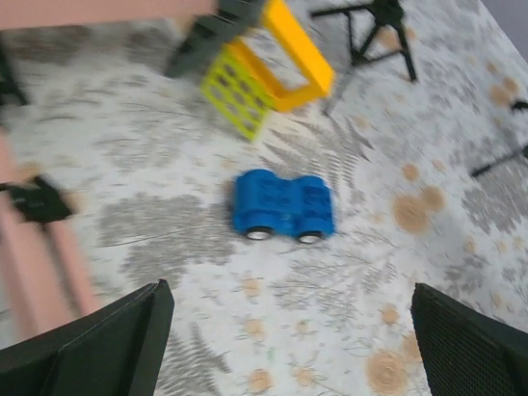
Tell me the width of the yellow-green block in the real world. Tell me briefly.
Something like 7.3 cm.

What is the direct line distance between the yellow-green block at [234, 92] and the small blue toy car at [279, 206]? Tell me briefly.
Close to 12.6 cm.

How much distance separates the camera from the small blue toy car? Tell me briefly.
About 35.5 cm from the camera.

